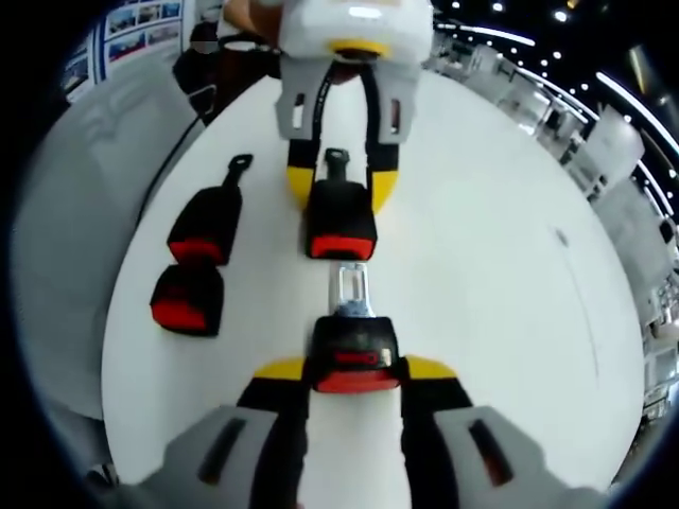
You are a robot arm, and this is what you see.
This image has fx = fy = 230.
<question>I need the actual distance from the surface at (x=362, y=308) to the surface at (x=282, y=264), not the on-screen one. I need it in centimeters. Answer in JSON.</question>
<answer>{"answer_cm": 7}</answer>
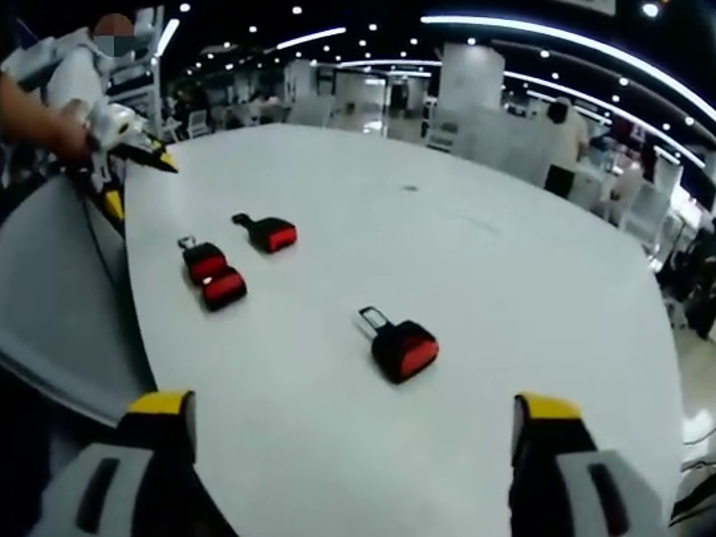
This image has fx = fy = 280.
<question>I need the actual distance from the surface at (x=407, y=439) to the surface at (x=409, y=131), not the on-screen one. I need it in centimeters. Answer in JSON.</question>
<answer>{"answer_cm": 547}</answer>
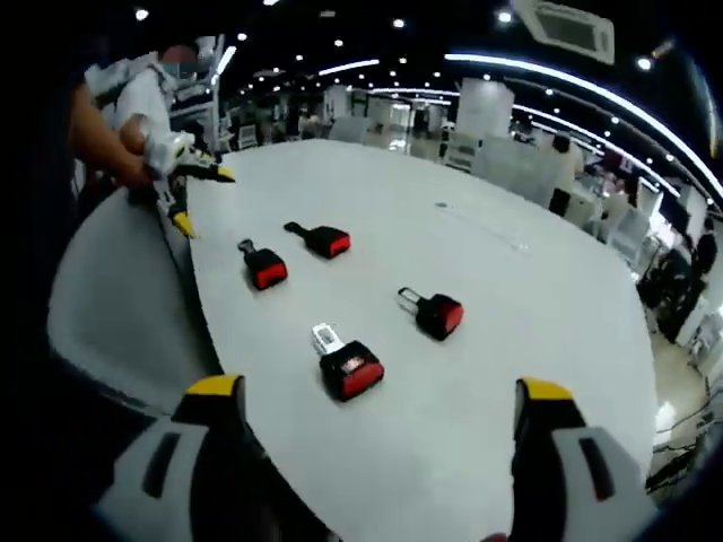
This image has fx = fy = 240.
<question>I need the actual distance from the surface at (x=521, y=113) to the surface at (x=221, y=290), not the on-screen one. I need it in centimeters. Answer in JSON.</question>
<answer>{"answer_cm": 686}</answer>
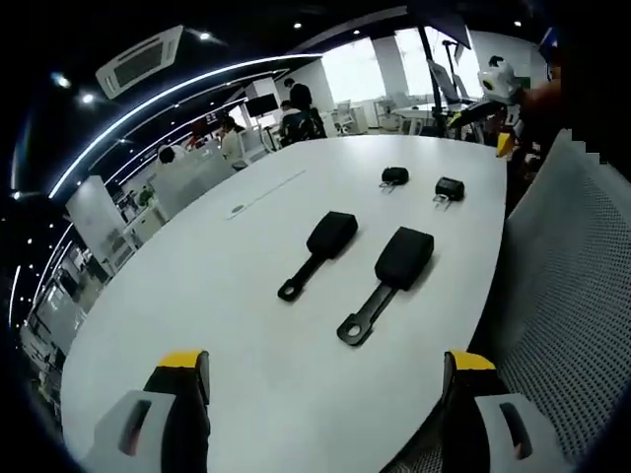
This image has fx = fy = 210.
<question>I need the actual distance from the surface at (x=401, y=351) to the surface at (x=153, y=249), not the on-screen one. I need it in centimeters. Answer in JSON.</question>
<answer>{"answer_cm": 84}</answer>
